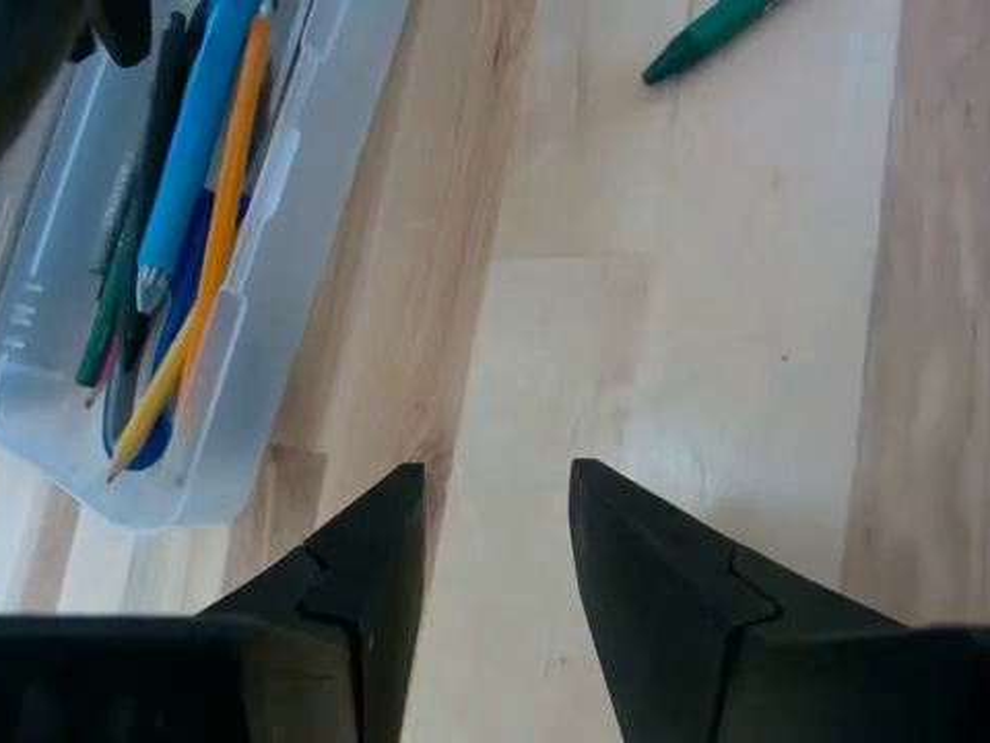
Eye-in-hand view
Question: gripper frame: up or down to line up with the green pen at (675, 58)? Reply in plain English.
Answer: In the end effector's frame, the vertical direction toward the green pen at (675, 58) is up.

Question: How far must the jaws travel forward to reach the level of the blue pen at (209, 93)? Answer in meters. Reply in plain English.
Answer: The fingertips would draw level with the blue pen at (209, 93) after a forward move of 0.153 meters.

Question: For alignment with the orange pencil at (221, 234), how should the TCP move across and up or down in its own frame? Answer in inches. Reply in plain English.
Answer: In the end effector's frame, pointing the fingers straight at the orange pencil at (221, 234) calls for a shift of 3.1 inches left and 1.0 inches up.

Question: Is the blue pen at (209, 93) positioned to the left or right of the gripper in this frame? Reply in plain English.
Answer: To bring the tool in line with the blue pen at (209, 93), nudge it left.

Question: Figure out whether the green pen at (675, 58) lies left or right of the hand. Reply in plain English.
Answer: To grasp the green pen at (675, 58), the jaws have to slide right.

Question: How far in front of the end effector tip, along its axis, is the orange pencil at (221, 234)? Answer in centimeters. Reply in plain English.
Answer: In the pointing direction, the distance still to close between the jaws and the orange pencil at (221, 234) is 11.4 centimeters.

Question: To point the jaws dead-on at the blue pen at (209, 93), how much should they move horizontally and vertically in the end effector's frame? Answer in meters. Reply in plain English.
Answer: The in-plane displacement from the gripper axis to the blue pen at (209, 93) amounts to 0.090 meters left and 0.069 meters up.

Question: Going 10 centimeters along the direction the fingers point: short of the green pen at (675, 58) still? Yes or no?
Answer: no

